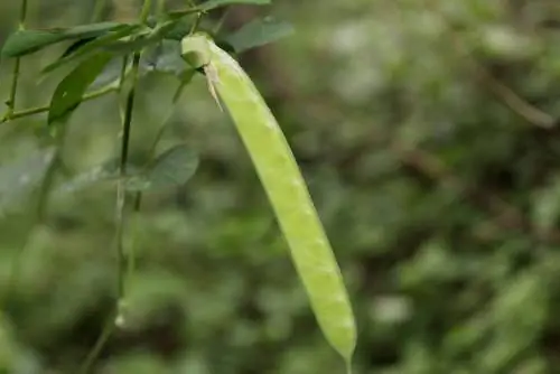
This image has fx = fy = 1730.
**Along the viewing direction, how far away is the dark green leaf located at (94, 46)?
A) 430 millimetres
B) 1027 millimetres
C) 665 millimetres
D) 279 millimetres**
A

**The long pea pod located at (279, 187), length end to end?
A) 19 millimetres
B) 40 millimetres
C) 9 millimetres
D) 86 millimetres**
D

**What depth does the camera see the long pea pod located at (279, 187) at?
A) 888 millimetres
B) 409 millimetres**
B

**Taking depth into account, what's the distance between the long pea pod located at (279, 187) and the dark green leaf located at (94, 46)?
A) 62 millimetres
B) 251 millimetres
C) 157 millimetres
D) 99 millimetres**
A

